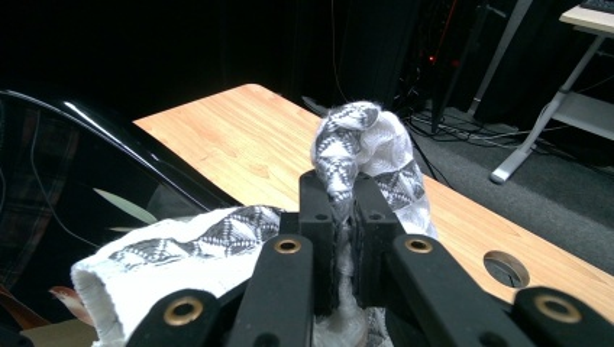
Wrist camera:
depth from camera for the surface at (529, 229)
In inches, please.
It's about 52.3 in away.
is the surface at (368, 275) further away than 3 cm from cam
Yes.
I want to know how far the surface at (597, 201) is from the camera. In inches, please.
It's about 59.0 in away.
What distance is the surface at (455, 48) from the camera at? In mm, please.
Approximately 1492 mm.
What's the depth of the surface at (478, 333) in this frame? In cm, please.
About 4.7 cm.
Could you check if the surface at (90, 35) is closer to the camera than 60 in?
Yes.
